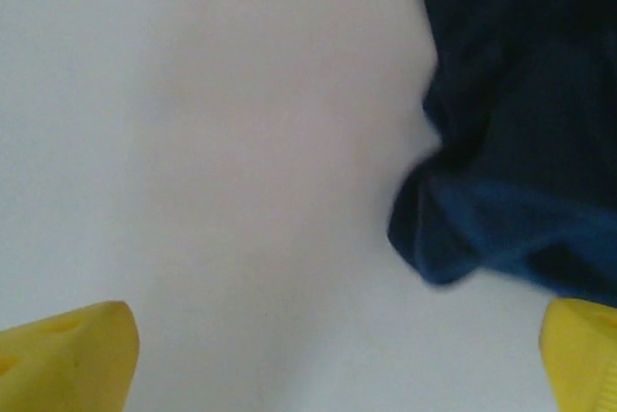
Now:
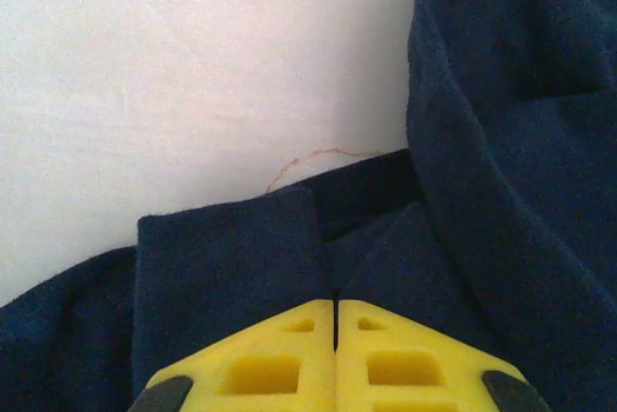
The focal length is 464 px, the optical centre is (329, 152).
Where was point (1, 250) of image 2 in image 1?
out of view
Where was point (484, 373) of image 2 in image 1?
on the gripper
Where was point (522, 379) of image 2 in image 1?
on the gripper
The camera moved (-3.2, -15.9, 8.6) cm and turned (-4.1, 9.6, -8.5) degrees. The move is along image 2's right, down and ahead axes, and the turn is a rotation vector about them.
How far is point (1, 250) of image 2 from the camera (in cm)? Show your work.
Same point in image 1: out of view, so can't triangulate
Estimated depth ≈ 12.6 cm
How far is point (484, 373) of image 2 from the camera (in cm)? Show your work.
Same point in image 1: it moves with the camera, so can't triangulate
Estimated depth ≈ 6.3 cm
